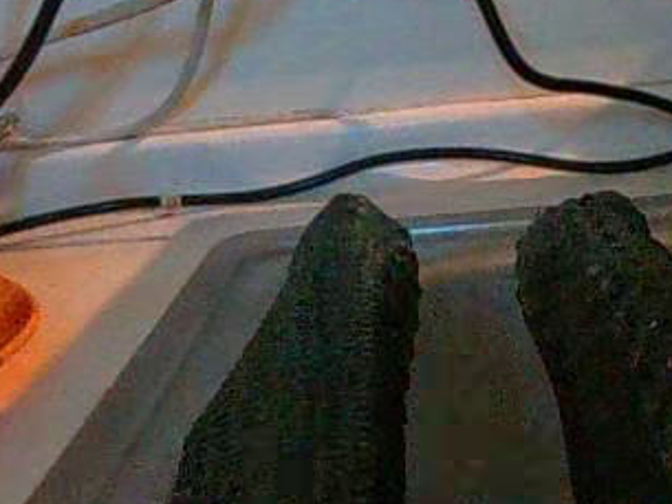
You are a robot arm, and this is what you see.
[request] Relative to the camera, is pixel column 534, row 75 farther off than pixel column 280, row 102?
[reply] No.
[request] Relative to the camera, is pixel column 139, row 441 farther off than pixel column 360, row 384?
[reply] Yes.
[request] Relative to the camera, is pixel column 320, row 379 farther off than pixel column 358, row 161?
[reply] No.
[request] Does the gap between the lens and pixel column 419, row 177 exceed 88 centimetres?
[reply] No.
[request] Using depth, how far is pixel column 358, row 161 from pixel column 139, row 441?
[reply] ~21.6 centimetres.
